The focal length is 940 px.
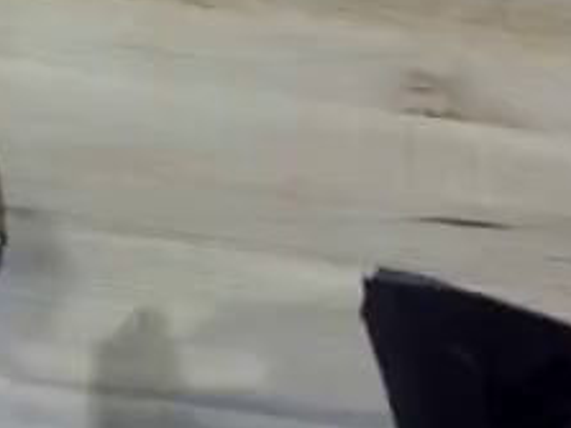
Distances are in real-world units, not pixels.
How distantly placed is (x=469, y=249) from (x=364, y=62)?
122mm

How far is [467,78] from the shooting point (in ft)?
1.844

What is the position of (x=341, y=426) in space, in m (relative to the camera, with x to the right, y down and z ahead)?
(0.030, 0.117, 0.525)

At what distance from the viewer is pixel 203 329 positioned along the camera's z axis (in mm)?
519

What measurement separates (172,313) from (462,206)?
6.89 inches

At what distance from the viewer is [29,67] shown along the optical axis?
1.710ft

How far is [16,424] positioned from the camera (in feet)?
1.627

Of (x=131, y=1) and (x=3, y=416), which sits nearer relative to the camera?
(x=3, y=416)

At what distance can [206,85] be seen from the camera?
1.760 ft

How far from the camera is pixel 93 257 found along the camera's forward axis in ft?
1.686

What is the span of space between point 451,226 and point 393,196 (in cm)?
3.7

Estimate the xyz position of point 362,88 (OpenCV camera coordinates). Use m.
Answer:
(0.042, -0.072, 0.551)

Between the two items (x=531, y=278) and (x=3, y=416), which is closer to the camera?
(x=3, y=416)

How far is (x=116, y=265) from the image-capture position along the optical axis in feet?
1.692

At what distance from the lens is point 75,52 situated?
20.73 inches

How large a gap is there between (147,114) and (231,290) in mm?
111

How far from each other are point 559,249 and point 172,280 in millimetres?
219

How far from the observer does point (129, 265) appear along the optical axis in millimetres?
517

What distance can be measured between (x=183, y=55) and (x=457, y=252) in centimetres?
19.1

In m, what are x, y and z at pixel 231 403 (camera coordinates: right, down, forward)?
(-0.030, 0.105, 0.517)
